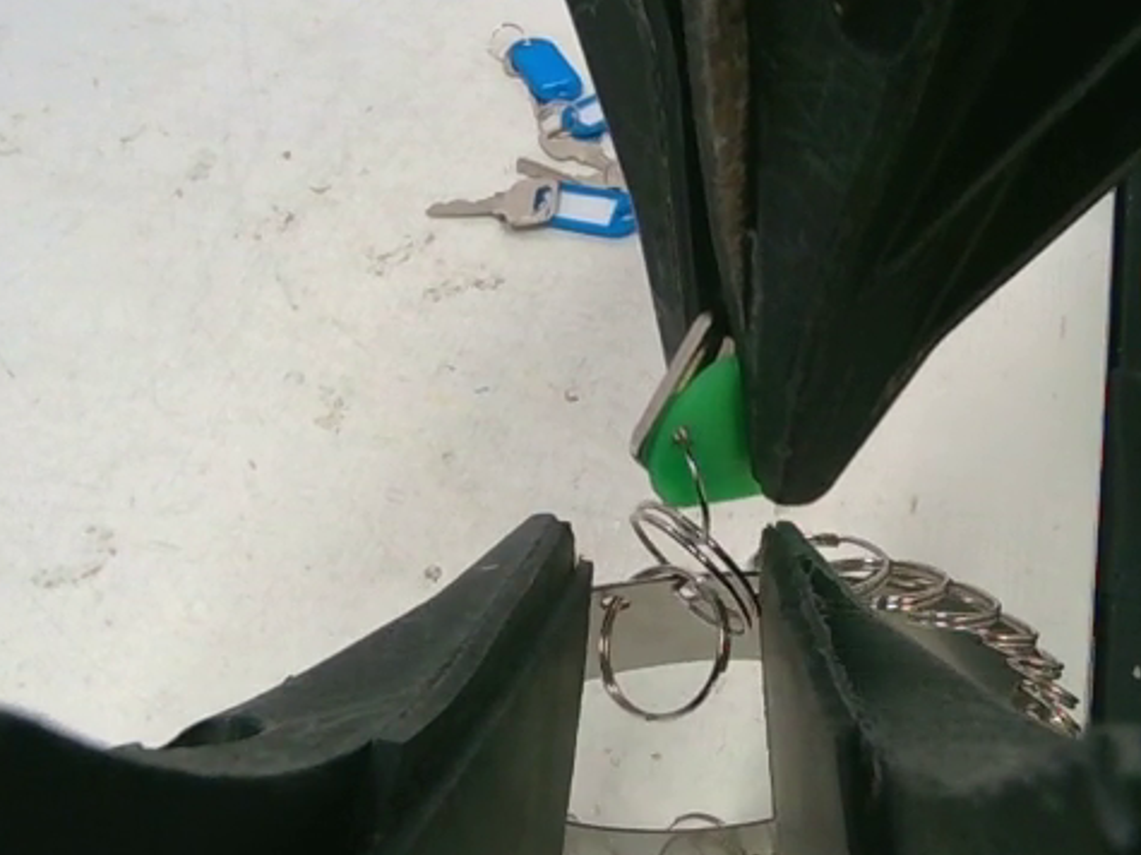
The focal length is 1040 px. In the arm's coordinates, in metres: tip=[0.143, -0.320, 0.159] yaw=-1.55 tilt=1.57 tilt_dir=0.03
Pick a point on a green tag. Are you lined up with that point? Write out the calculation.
Green tag: pixel (702, 411)
Where the gripper would land if lowered straight down: (665, 536)
Gap right in the image ≈ 0.005 m
Gap up in the image ≈ -0.002 m
Image right, in the arm's axes = (cos(yaw), sin(yaw)) = (cos(-1.55), sin(-1.55)) = (0.021, -1.000)
Image up, in the arm's axes = (-sin(yaw), cos(yaw)) = (1.000, 0.021)
Move = gap right · image right + gap up · image up = 0.005 · (0.021, -1.000) + (-0.002) · (1.000, 0.021) = (-0.002, -0.005) m
New position = tip + move = (0.143, -0.320) + (-0.002, -0.005) = (0.141, -0.325) m
Distance to move = √((-0.002)² + (-0.005)²) = 0.005 m
Lined up (within 0.02 m)? 0.005 < 0.02, so yes
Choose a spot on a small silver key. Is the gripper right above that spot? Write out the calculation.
Small silver key: pixel (524, 202)
Where the gripper would land if lowered straight down: (665, 536)
Gap right in the image ≈ -0.069 m
Gap up in the image ≈ 0.241 m
Image right, in the arm's axes = (cos(yaw), sin(yaw)) = (cos(-1.55), sin(-1.55)) = (0.021, -1.000)
Image up, in the arm's axes = (-sin(yaw), cos(yaw)) = (1.000, 0.021)
Move = gap right · image right + gap up · image up = -0.069 · (0.021, -1.000) + 0.241 · (1.000, 0.021) = (0.240, 0.074) m
New position = tip + move = (0.143, -0.320) + (0.240, 0.074) = (0.383, -0.246) m
Distance to move = √(0.240² + 0.074²) = 0.251 m
Lined up (within 0.02 m)? 0.251 ≥ 0.02, so no
